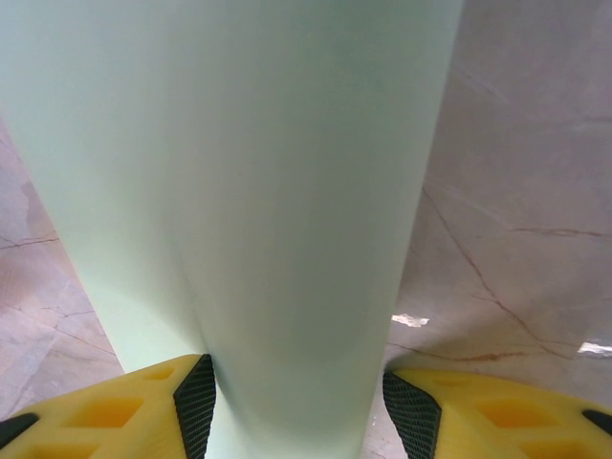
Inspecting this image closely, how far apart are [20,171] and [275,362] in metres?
0.070

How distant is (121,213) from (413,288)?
6.0 cm

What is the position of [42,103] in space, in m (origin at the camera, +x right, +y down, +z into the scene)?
(-0.046, -0.023, 0.066)

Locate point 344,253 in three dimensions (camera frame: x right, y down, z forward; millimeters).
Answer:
(7, 4, 65)

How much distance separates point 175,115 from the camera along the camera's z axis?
59mm

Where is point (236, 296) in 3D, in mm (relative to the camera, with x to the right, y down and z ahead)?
(-14, 14, 80)

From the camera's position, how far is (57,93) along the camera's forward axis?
6.4 cm

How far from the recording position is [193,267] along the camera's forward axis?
0.261 ft

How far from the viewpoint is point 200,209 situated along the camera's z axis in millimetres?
69

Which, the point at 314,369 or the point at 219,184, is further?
the point at 314,369

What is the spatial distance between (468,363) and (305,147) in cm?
5.3

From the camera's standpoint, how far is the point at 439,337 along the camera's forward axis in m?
0.071

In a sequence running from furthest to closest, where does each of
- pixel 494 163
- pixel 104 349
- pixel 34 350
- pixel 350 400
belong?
1. pixel 34 350
2. pixel 104 349
3. pixel 350 400
4. pixel 494 163

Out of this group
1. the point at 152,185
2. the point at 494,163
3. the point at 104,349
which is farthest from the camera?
the point at 104,349

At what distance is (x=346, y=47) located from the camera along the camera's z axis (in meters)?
0.046

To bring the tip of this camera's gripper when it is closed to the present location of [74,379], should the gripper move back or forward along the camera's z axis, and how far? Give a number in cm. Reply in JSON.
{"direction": "forward", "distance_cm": 5.6}

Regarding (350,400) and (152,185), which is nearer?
(152,185)

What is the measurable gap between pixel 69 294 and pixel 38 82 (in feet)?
0.212

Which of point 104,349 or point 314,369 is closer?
point 314,369

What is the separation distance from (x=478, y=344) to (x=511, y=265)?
0.066 feet

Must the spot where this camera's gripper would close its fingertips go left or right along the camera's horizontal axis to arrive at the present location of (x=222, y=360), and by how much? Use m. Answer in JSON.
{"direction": "left", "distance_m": 0.022}

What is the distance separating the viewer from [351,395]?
90 mm

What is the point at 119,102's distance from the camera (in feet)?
0.200

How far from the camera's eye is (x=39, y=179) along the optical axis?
79 mm

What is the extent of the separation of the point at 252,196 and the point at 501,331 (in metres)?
0.049

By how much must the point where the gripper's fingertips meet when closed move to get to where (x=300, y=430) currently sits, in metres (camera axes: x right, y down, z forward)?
(-0.002, 0.020, 0.011)

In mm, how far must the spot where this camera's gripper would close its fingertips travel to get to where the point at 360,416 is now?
18
